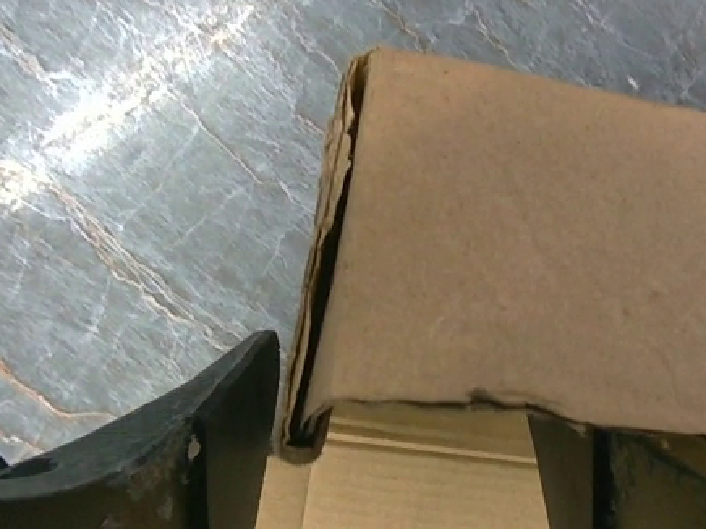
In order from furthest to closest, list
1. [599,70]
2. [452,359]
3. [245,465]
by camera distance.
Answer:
[599,70] → [245,465] → [452,359]

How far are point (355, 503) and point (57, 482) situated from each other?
0.119 m

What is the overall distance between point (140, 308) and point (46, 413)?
0.039m

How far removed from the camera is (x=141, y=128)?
0.164 metres

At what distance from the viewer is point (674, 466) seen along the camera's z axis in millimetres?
69

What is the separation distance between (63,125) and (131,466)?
113 millimetres

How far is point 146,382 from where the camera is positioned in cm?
17.5

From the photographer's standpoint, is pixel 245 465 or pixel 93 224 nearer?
pixel 245 465

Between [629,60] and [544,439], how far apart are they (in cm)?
10.2

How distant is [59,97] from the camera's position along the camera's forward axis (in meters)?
0.162

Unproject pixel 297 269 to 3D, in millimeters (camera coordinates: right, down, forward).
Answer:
(-14, 1, 170)

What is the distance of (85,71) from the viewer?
16.1 cm

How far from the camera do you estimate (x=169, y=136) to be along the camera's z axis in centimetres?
16.4

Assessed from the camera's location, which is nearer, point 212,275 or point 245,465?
point 245,465

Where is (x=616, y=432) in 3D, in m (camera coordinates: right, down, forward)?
(0.037, 0.024, 0.087)

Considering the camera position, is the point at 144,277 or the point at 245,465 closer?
the point at 245,465

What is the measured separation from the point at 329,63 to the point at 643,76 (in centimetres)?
8.3

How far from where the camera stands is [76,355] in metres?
0.174

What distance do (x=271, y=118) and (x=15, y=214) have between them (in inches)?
2.72

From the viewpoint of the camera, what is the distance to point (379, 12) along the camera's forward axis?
15.9cm

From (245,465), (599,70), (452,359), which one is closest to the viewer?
(452,359)

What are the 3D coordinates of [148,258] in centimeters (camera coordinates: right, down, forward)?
(-5.3, -0.2, 16.9)

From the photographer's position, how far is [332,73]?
0.161 m
